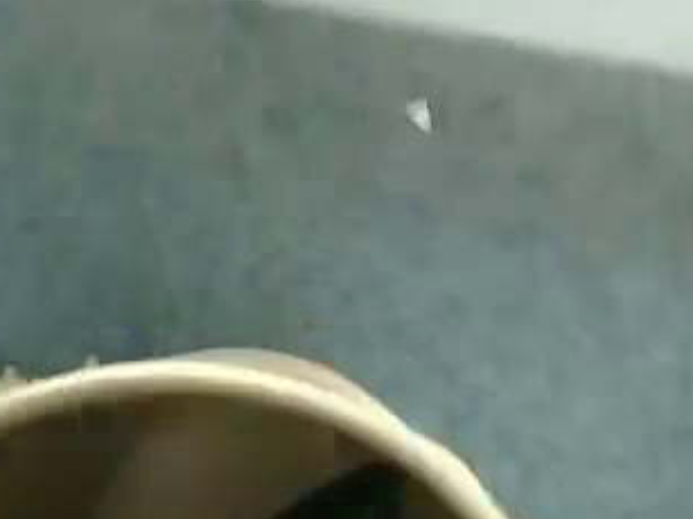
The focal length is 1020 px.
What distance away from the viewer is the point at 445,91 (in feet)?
1.447

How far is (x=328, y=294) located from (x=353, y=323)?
0.016 meters

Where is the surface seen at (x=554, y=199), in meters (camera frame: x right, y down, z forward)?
(0.084, -0.025, 0.409)

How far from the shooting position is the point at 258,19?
1.544 feet

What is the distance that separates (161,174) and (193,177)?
0.013 m

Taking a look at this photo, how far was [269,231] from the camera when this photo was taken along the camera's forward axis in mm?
414

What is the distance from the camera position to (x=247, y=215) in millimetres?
419

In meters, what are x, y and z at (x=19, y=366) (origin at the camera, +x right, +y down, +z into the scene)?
(-0.120, 0.040, 0.395)

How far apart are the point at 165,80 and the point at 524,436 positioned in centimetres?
22.2

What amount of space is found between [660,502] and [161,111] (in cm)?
26.1

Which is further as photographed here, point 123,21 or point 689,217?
point 123,21

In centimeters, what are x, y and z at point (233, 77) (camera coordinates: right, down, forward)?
(-4.8, -7.9, 45.5)

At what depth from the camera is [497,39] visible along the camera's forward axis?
451 mm

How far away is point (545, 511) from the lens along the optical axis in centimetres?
34.6

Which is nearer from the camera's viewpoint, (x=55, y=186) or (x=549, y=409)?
(x=549, y=409)

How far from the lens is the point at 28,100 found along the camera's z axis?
0.459 meters

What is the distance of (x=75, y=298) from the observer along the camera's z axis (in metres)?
0.407

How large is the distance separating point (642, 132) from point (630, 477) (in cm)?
15.2

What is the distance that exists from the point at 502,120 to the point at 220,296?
13.9cm

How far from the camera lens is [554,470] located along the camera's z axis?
353 mm

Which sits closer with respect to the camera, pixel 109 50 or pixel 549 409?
pixel 549 409
